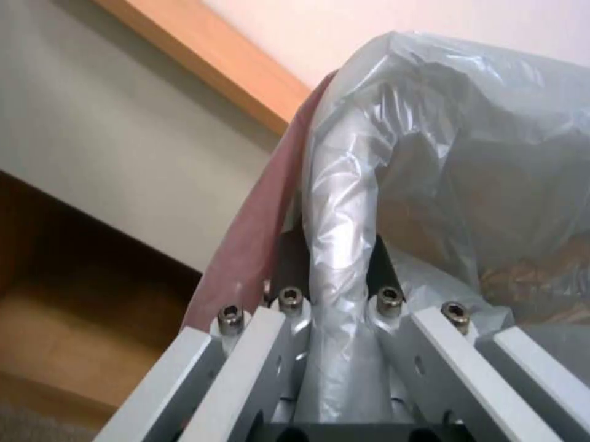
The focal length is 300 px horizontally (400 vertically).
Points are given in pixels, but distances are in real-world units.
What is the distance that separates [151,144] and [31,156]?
0.100m

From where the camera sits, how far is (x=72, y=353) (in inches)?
16.15

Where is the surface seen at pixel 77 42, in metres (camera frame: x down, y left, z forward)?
(-0.100, 0.164, 0.223)

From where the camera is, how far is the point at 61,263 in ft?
1.572

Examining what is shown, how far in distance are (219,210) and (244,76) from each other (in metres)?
0.096

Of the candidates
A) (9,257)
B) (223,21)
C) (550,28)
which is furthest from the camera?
(550,28)

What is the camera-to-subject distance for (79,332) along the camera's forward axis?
431mm

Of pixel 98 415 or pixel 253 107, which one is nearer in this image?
pixel 253 107

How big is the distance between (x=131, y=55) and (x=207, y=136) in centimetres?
7.2

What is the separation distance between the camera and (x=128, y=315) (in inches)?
19.36

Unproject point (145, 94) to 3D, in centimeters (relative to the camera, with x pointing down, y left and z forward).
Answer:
(-7.7, 12.2, 24.1)

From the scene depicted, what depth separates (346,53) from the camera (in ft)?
1.861

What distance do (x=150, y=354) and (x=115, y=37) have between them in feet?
1.229

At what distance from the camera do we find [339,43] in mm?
559

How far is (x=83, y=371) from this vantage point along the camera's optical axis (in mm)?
404

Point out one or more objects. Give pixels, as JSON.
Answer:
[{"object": "bag", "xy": [343, 202]}]

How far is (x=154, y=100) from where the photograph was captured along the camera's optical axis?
24.4 centimetres

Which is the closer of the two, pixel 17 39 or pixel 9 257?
pixel 17 39
